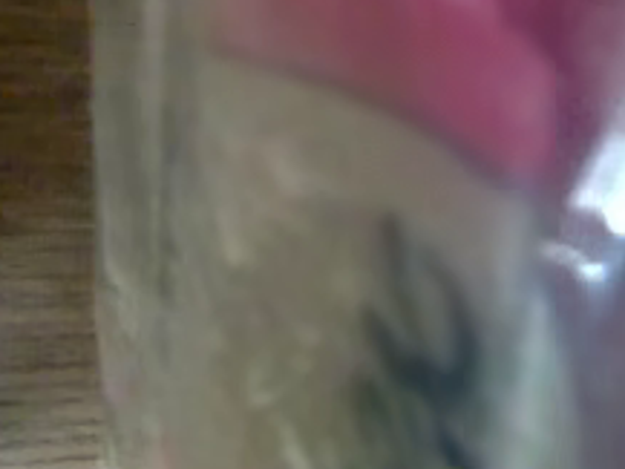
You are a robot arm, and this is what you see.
Input: I'm checking: pixel (208, 56) further than 1.7 in from the camera?
Options: No | Yes
Output: Yes
Input: How far away from the viewer does pixel (119, 168) sit?
Options: 3.6 in | 2.2 in
Output: 3.6 in
Input: Determine whether pixel (145, 421) is located at a distance greater than 5.2 in from the camera.
Options: No | Yes
Output: No
Input: Distance between pixel (145, 421) and pixel (87, 58) please
Options: 1.6 in | 0.9 in
Output: 1.6 in
Input: From this vantage point, how far off is pixel (30, 254)?
Options: 1.2 in | 3.7 in | 2.1 in | 6.6 in
Output: 3.7 in
Input: what depth is pixel (87, 58) at
Options: 5.7 in | 3.4 in | 2.0 in | 1.2 in
Output: 3.4 in
Input: Say the depth of pixel (136, 254).
Options: 2.1 in | 3.7 in
Output: 3.7 in
